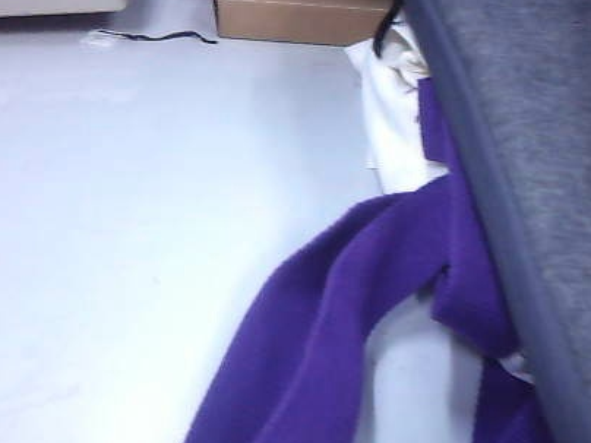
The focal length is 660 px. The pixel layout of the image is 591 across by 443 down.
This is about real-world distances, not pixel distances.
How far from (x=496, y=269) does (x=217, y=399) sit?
107 millimetres

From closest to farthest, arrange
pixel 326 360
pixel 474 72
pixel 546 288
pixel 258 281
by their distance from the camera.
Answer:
pixel 546 288, pixel 326 360, pixel 474 72, pixel 258 281

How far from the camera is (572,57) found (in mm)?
259

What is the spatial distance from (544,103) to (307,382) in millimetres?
131

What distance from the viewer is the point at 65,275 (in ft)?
0.980

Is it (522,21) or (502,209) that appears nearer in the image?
(502,209)

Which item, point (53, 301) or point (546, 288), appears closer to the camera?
point (546, 288)

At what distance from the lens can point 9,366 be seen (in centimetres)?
26.1

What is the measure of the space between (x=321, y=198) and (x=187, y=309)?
96mm

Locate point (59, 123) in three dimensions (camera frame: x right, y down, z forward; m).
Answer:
(-0.131, -0.054, 0.391)

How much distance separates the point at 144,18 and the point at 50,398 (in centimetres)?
32.6

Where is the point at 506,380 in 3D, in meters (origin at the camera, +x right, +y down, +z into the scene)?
(0.075, 0.057, 0.230)

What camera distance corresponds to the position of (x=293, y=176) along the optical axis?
0.356 metres

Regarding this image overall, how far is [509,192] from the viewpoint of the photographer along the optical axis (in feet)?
0.677

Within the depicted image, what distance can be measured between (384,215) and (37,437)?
0.148m

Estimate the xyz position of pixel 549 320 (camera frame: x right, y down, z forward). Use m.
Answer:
(0.068, 0.026, 0.172)

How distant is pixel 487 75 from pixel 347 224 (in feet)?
0.265

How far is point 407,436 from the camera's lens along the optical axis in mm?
236

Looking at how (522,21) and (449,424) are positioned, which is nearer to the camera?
(449,424)

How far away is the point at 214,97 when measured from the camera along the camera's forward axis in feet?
1.366

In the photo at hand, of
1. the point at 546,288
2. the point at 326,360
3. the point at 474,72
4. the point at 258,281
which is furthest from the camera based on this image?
the point at 258,281

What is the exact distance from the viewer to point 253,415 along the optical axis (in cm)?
23.6

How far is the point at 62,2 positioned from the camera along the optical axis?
0.450 meters
